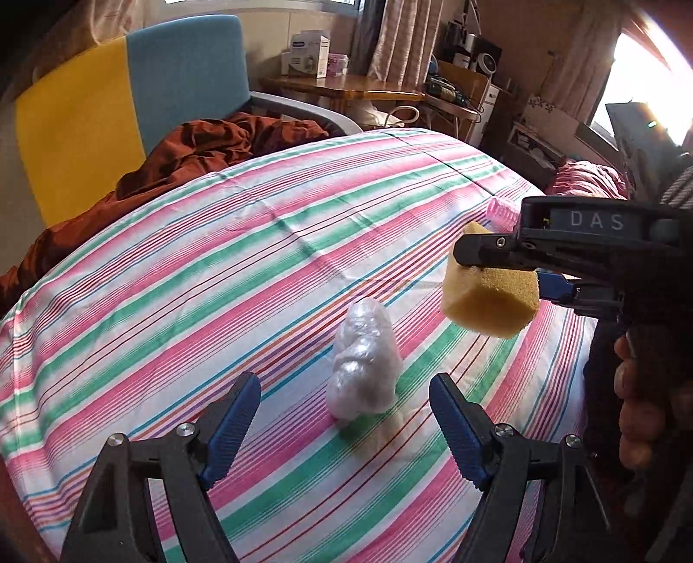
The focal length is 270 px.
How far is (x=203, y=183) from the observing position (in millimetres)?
281

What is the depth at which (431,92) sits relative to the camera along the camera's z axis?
1.16m

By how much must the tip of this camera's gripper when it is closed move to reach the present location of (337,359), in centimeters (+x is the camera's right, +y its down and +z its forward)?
(-0.4, -0.3, 1.4)

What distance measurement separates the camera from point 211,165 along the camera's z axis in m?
0.38

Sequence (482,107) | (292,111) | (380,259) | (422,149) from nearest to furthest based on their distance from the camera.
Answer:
(380,259) < (422,149) < (292,111) < (482,107)

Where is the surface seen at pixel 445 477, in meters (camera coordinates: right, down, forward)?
(0.063, 0.110, 0.132)

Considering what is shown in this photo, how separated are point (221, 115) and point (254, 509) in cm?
91.9

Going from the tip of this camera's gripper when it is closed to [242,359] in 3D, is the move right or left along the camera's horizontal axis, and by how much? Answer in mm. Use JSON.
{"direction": "left", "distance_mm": 68}

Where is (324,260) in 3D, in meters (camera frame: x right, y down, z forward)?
(-0.018, -0.037, 0.228)

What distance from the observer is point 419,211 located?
0.29 m

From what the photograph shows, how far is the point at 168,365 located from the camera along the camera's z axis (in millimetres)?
153

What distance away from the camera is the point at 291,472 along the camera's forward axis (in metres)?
0.13

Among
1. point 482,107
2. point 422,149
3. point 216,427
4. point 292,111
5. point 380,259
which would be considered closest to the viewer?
point 216,427

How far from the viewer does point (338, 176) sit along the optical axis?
1.039 feet

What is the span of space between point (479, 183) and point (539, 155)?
7.392 feet

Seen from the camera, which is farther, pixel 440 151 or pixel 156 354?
pixel 440 151

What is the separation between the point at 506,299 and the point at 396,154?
0.36 metres

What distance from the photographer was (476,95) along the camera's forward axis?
1.27 m

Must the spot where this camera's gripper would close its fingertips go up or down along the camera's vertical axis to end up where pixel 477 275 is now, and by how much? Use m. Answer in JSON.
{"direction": "up", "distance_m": 0.050}

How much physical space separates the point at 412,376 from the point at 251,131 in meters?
0.57

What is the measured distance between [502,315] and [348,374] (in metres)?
0.09

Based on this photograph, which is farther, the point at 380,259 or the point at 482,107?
the point at 482,107

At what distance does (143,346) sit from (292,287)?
0.13 meters

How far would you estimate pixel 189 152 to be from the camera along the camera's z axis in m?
0.35

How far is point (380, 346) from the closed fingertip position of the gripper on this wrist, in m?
0.03

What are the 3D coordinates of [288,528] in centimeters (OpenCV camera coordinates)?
(-3.1, 12.6, 10.6)
